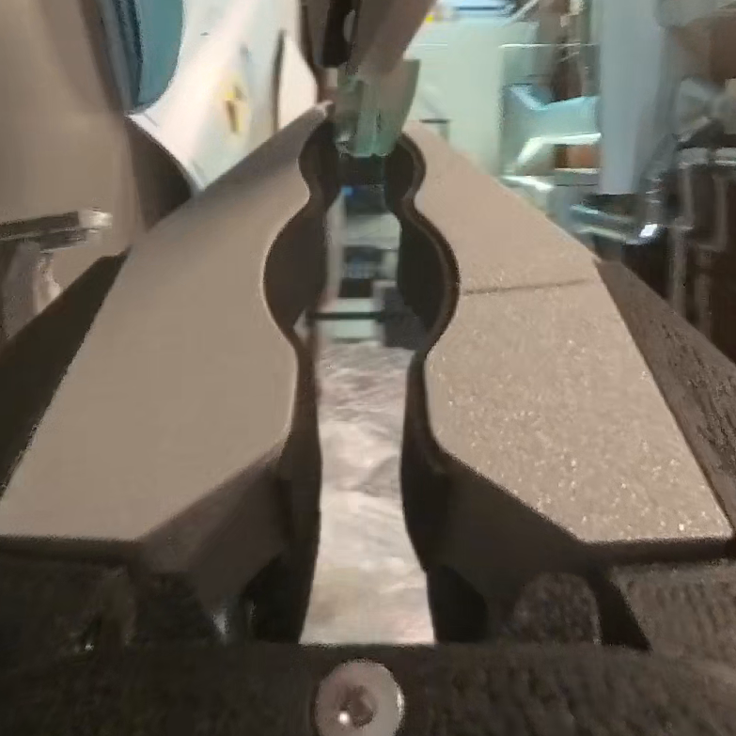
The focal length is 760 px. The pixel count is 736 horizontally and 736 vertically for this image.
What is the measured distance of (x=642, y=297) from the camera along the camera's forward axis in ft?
0.297

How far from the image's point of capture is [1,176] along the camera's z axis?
134 mm

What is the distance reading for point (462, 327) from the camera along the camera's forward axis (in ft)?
0.286

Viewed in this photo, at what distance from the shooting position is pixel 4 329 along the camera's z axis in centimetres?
14.2

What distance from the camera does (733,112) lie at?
3.976m
